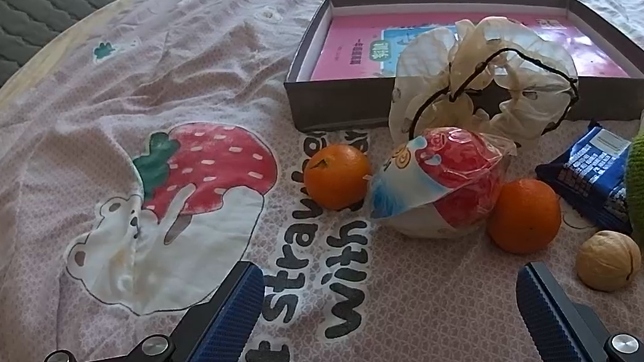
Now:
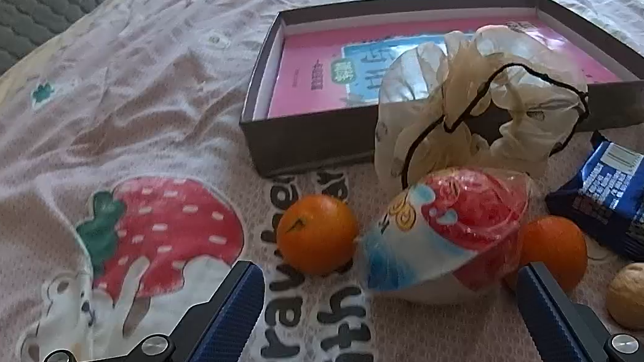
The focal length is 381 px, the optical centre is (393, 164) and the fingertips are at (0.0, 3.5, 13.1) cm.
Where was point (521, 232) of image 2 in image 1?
[497, 182]
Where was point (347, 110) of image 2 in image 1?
[374, 79]
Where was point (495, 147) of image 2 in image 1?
[494, 120]
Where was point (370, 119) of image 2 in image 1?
[389, 86]
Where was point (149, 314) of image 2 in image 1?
[189, 227]
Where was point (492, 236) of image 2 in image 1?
[466, 177]
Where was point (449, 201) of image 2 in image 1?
[436, 148]
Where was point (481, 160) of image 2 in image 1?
[479, 128]
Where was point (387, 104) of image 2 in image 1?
[405, 75]
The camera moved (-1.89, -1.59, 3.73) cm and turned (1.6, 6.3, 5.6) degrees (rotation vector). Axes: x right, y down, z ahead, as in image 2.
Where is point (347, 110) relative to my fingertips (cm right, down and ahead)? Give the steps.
Same point in image 1: (374, 79)
Lens distortion: small
With the camera's turn undone = (374, 79) rotated by (-1.6, -6.3, -5.6) degrees = (324, 93)
Parallax in x = 324 - 347 = -23 px
Pixels from centre = 324 - 393 = -69 px
Depth = (focal length * move right - pixels from centre * move ahead) / parallax = (381 * (-1.89) - (-69) * 3.73) / (-23) = (-720.09 - (-257.37)) / (-23) = -462.72 / (-23) = 20.1 cm
Right of the camera = (x - centre x) * depth / focal length = (347 - 393) * 20.1 / 381 = -2.4 cm
Down from the camera = (y - centre y) * depth / focal length = (110 - 164) * 20.1 / 381 = -2.8 cm
From the fingertips = (right, down, depth) - fingertips = (-2.4, -2.8, 20.1) - (0.0, 3.5, 13.1) = (-2.4, -6.3, 7.0) cm
Is that point where the fingertips would close? no
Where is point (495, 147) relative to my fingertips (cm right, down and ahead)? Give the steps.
Same point in image 1: (494, 120)
Lens distortion: small
With the camera's turn undone = (494, 120) rotated by (-1.6, -6.3, -5.6) degrees = (446, 124)
Parallax in x = 446 - 495 = -49 px
Pixels from centre = 446 - 393 = 53 px
Depth = (focal length * move right - pixels from centre * move ahead) / parallax = (381 * (-1.89) - 53 * 3.73) / (-49) = (-720.09 - 197.69) / (-49) = -917.78 / (-49) = 18.7 cm
Right of the camera = (x - centre x) * depth / focal length = (495 - 393) * 18.7 / 381 = 5.0 cm
Down from the camera = (y - centre y) * depth / focal length = (147 - 164) * 18.7 / 381 = -0.8 cm
From the fingertips = (right, down, depth) - fingertips = (5.0, -0.8, 18.7) - (0.0, 3.5, 13.1) = (5.0, -4.3, 5.6) cm
Is that point where the fingertips would close? no
